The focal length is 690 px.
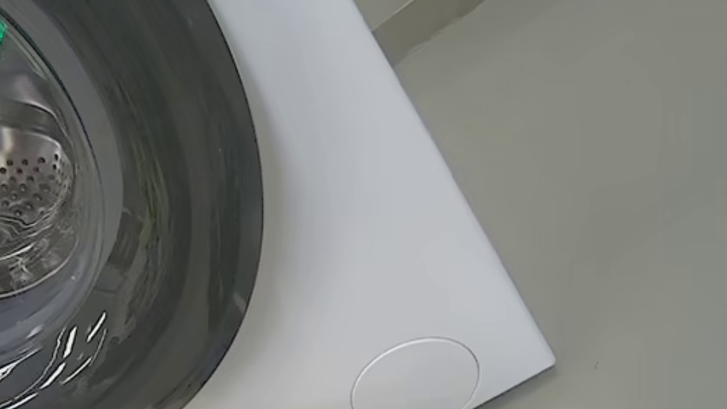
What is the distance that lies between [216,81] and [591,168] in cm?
49.5

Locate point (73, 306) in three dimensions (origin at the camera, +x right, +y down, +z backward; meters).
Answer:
(-0.188, 0.065, -0.428)

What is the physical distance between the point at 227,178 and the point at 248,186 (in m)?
0.012

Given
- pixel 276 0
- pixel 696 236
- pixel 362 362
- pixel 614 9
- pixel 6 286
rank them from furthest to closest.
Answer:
pixel 614 9 > pixel 696 236 > pixel 362 362 > pixel 6 286 > pixel 276 0

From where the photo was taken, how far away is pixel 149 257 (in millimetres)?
398

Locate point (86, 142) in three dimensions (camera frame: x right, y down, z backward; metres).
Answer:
(-0.162, -0.037, -0.400)

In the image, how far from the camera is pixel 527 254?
692 millimetres

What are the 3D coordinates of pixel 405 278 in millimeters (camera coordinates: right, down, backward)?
(30, 52, -487)

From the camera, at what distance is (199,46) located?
1.100 feet

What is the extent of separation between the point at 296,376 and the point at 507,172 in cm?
39.7

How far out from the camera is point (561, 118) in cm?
82.7

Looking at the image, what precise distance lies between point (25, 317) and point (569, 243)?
0.482m

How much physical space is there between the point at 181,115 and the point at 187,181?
3.7 cm

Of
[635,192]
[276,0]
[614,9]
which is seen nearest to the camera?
[276,0]

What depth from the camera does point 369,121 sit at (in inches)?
16.76

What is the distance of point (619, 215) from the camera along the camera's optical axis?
0.669 m

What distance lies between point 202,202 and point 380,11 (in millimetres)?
833

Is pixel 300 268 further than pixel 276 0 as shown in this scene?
Yes

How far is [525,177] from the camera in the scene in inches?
30.94

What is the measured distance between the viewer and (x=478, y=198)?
80.0cm

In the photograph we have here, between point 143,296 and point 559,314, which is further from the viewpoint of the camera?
point 559,314

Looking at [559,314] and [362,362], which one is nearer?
[362,362]

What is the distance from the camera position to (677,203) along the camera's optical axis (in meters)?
0.643
